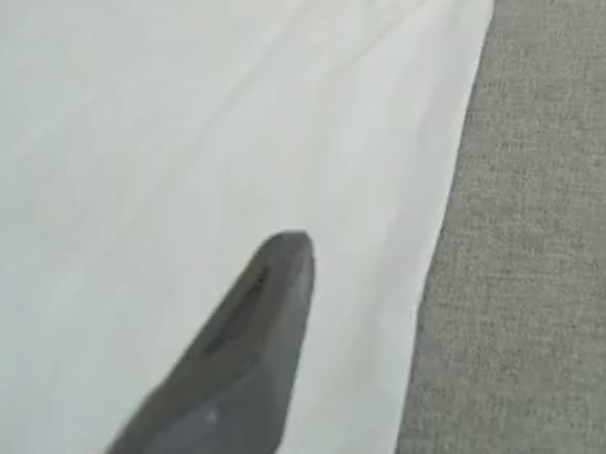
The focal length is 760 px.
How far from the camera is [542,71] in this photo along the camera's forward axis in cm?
19.5

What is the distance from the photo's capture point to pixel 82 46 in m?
0.241

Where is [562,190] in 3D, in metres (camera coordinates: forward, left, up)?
(0.165, -0.059, 0.008)

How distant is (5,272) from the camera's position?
0.602 feet

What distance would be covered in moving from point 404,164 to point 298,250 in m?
0.081

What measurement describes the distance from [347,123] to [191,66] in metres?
0.056

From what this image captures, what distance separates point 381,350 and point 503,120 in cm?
7.2

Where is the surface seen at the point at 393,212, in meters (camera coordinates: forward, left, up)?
(0.170, -0.021, 0.003)

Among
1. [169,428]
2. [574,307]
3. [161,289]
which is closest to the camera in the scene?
[169,428]

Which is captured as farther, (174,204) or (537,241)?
(174,204)

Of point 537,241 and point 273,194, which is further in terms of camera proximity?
point 273,194

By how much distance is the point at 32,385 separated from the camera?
162 millimetres

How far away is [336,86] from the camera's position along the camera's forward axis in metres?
0.203

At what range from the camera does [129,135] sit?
0.679 feet

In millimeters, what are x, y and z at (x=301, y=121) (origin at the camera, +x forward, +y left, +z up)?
(197, 0, 27)

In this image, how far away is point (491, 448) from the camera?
0.434 ft

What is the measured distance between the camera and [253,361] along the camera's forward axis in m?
0.085

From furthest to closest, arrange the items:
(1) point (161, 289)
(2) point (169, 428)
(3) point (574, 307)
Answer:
(1) point (161, 289), (3) point (574, 307), (2) point (169, 428)

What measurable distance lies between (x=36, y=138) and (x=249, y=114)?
57 mm

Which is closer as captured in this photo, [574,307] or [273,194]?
[574,307]

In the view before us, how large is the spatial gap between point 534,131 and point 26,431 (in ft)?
0.416

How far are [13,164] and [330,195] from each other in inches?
3.39

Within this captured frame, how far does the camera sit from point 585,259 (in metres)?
0.152
